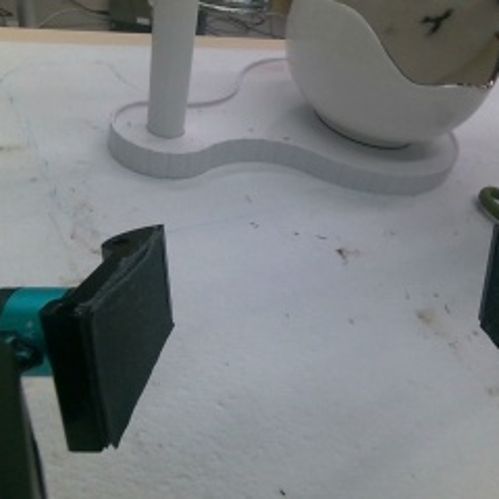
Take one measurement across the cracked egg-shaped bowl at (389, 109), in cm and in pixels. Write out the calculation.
Real size ~ 11.9 cm
Edges: (290, 62), (487, 95)
Size in pixels = sqrt((487 - 290)**2 + (95 - 62)**2) = 200 px
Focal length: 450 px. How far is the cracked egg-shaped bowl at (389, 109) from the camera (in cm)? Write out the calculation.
Depth = focal length * real size / size in pixels = 450 * 11.9 / 200 = 26.8 cm
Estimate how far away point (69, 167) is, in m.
0.224
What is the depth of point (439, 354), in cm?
19.7
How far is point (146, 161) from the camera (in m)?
0.233
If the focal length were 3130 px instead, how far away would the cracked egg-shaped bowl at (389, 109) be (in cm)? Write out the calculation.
Depth = focal length * real size / size in pixels = 3130 * 11.9 / 200 = 186.2 cm
